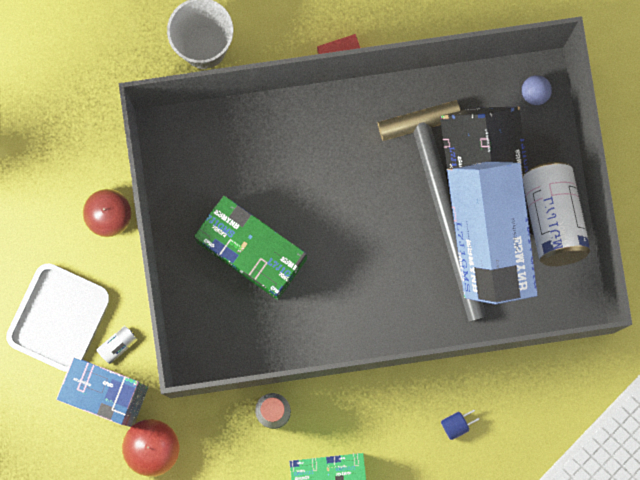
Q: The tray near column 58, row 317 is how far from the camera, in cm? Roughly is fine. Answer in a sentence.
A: It's about 284 centimeters away.
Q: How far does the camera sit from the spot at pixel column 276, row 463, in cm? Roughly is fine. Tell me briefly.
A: Around 282 centimeters.
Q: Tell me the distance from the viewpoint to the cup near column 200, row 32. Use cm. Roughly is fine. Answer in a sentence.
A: I'd estimate 288 centimeters.
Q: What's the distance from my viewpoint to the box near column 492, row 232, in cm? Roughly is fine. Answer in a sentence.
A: Its depth is about 264 centimeters.
